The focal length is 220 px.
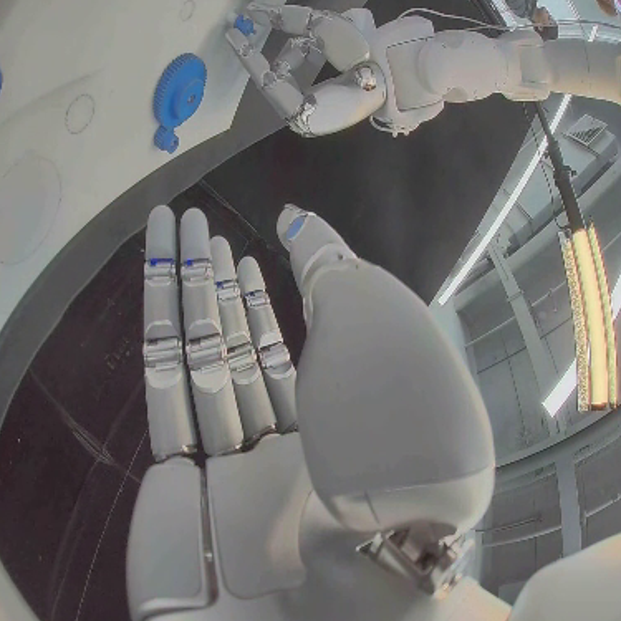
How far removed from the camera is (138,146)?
0.495 feet

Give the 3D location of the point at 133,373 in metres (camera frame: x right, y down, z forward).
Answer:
(-0.544, 0.160, 0.555)

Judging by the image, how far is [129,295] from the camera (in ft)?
1.97

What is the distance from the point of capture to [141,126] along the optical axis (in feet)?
0.46

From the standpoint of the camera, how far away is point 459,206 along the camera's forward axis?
2.715ft

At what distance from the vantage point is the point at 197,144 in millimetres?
256

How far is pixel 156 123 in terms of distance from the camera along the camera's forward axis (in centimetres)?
15.5

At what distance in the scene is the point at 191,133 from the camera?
0.22 metres

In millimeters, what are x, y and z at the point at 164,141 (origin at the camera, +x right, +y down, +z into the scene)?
(-145, -130, 167)

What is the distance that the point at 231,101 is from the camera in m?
0.25

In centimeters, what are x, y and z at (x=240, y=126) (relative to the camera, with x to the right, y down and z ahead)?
(-13.0, -26.5, 34.1)

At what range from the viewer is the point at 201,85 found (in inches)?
6.03
